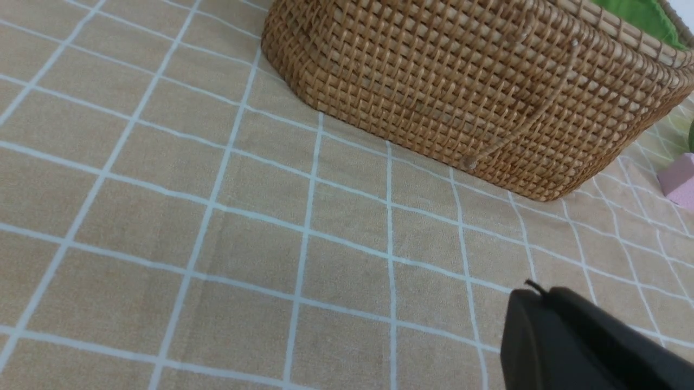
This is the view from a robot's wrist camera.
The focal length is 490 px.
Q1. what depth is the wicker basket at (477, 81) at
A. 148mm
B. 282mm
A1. B

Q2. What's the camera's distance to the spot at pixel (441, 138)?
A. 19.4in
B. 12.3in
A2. B

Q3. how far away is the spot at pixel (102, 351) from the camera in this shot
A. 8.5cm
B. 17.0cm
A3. B

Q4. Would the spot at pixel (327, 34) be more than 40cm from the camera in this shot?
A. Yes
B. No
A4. B

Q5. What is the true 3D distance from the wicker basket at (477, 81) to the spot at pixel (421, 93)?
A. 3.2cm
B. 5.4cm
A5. A

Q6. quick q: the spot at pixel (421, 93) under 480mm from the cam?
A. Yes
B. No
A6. A

